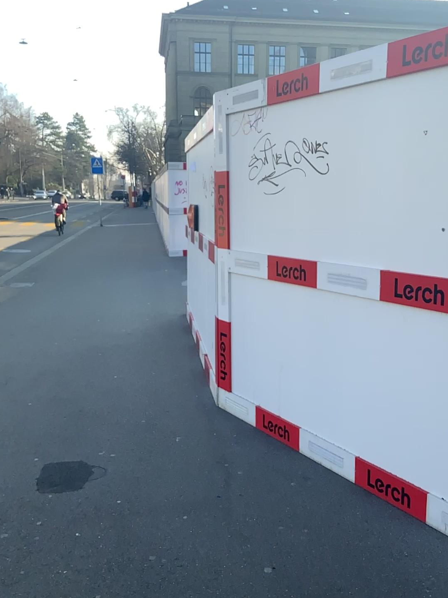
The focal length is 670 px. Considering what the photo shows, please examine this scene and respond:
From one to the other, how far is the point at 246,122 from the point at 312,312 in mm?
1246

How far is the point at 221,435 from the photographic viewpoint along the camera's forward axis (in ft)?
13.6

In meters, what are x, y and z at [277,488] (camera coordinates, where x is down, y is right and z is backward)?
(0.98, 0.28, -3.41)

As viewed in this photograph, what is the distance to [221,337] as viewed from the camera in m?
4.58

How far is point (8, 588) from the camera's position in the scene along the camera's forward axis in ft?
8.33

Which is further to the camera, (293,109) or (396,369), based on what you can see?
(293,109)

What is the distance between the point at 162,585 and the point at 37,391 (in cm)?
258

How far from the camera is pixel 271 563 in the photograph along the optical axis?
2694mm

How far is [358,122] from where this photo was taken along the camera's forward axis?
125 inches

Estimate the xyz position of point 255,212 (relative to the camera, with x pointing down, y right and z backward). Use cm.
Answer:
(-52, 19, -407)

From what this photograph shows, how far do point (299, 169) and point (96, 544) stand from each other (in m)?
2.15

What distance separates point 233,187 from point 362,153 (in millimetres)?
1209

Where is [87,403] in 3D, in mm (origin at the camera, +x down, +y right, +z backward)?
(721, -940, -4615)

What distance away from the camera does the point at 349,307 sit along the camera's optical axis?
338cm

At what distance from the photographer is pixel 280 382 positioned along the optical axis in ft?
13.2

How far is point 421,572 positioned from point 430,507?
1.45 feet

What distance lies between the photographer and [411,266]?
117 inches

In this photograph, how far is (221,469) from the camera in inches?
144

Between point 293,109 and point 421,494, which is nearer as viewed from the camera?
point 421,494

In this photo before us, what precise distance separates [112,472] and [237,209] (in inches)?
69.5
